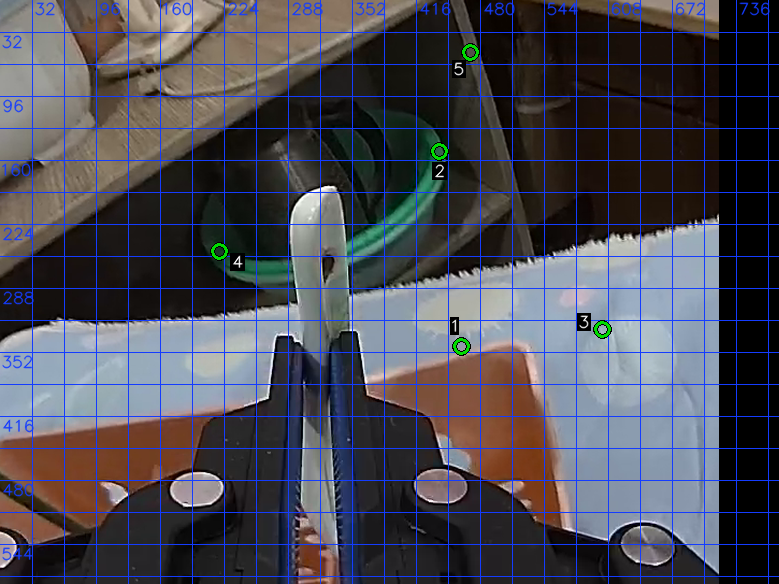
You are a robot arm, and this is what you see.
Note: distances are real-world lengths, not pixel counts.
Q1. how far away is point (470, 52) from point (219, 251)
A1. 15.6in

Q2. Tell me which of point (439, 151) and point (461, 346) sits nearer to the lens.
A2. Point (461, 346)

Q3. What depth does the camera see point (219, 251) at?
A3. 32.6in

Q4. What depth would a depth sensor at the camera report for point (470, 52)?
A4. 29.6in

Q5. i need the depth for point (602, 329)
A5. 12.3in

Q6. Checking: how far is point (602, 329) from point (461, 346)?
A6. 2.9in

